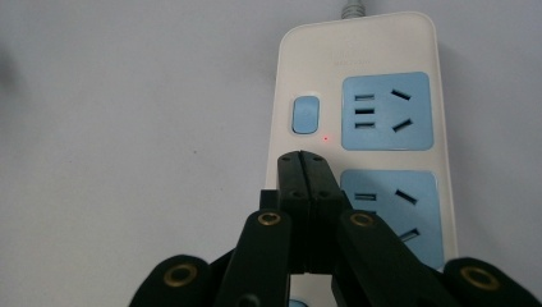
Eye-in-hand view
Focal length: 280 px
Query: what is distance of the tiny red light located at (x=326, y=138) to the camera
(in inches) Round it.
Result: 5 inches
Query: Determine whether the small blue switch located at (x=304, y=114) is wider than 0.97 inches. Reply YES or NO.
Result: NO
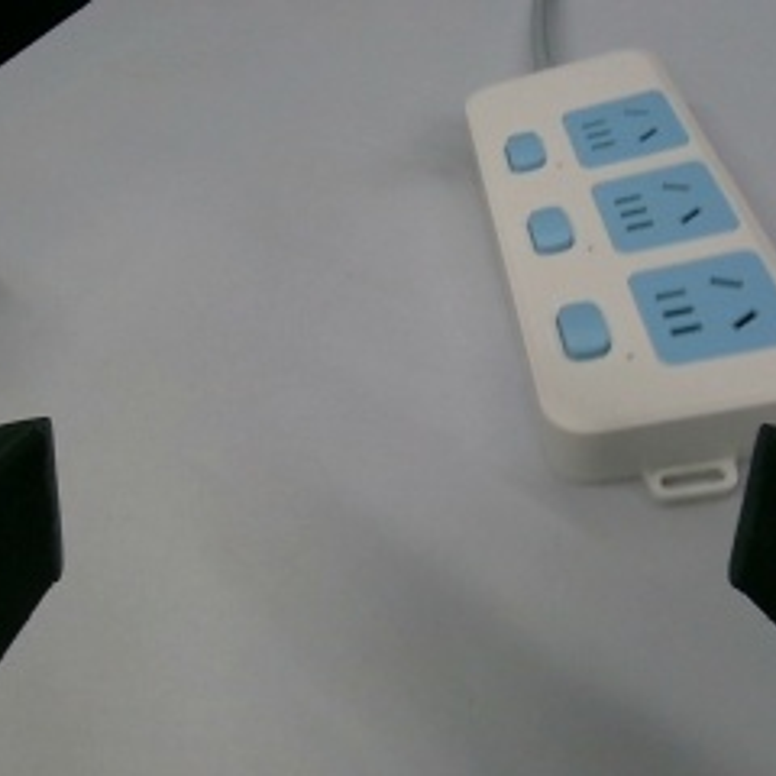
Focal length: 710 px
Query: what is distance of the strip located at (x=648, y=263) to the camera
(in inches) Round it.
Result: 8 inches
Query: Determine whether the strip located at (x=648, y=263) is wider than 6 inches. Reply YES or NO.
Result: NO
